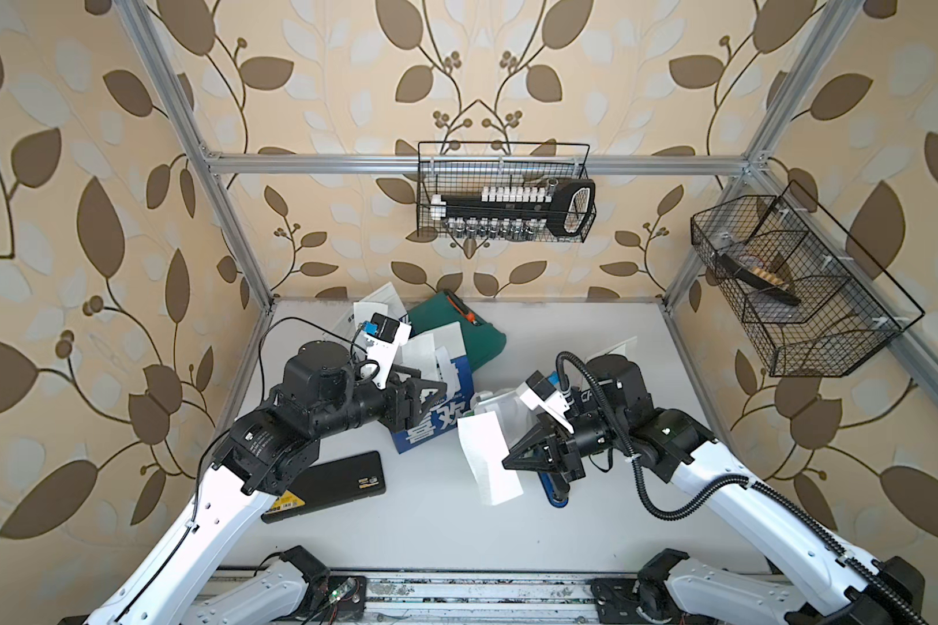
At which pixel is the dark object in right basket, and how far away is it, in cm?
(780, 294), 77.6 cm
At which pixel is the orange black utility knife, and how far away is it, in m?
(450, 296), 1.102 m
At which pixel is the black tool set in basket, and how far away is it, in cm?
(566, 206), 85.6 cm
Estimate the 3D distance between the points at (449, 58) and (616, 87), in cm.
33.2
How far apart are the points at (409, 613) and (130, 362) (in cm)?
65.8
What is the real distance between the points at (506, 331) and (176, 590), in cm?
88.2
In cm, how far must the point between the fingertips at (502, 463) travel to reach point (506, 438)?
4.0
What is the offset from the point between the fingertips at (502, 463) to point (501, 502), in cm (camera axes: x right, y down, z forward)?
0.0, 6.1, 1.1
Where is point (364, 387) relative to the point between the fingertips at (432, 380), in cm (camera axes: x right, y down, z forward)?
-8.5, 0.1, -9.2
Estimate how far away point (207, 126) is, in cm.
89.0
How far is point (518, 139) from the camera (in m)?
0.906
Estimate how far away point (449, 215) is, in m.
0.872
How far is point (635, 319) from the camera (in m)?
1.194
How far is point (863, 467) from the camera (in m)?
0.700
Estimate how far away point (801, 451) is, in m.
0.825
